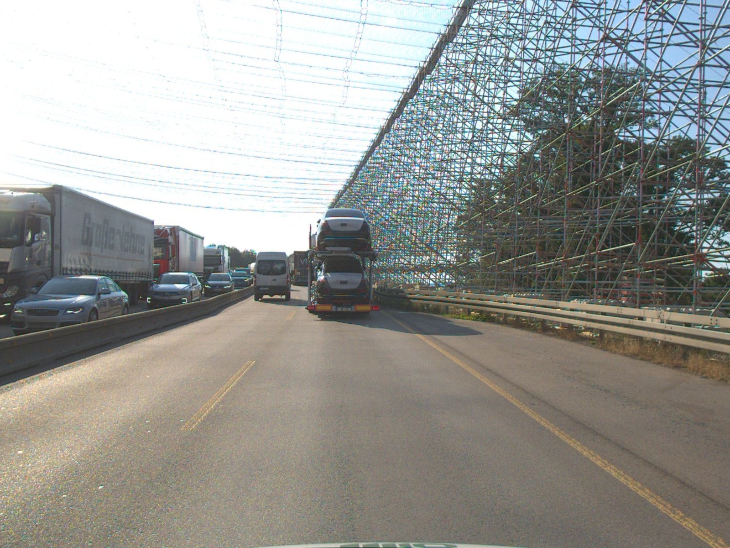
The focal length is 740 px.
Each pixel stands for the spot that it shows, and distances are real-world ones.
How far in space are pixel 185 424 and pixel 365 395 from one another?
8.94 feet

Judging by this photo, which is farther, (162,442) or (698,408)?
(698,408)

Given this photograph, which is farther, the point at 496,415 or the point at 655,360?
the point at 655,360

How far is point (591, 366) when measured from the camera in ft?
41.6

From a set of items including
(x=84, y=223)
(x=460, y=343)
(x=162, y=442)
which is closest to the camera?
(x=162, y=442)

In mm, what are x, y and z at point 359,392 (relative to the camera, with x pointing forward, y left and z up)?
(9649, 74, -1477)

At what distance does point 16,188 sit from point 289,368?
15.6m

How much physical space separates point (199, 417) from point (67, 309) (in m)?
10.5

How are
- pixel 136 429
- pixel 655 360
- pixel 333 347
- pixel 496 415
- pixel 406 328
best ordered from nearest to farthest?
pixel 136 429 < pixel 496 415 < pixel 655 360 < pixel 333 347 < pixel 406 328

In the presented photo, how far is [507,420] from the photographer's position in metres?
7.90

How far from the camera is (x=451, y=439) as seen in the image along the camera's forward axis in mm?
6970

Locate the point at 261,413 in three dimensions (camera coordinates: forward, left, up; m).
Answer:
(8.28, 1.16, -1.49)

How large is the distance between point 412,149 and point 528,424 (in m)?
56.5

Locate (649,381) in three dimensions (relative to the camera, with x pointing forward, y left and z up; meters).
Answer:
(10.92, -4.21, -1.51)

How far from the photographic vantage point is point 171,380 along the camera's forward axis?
34.5 ft

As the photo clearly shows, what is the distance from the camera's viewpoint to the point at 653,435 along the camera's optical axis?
23.7 ft

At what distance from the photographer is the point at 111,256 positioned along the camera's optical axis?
2938 centimetres

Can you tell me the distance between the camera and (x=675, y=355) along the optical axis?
1343 centimetres

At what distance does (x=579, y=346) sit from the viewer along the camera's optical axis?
16.3 meters

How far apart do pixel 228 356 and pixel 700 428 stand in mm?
8457

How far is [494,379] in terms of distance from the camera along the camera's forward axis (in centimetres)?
1101

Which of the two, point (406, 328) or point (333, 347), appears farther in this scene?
point (406, 328)

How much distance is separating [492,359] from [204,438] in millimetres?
7726
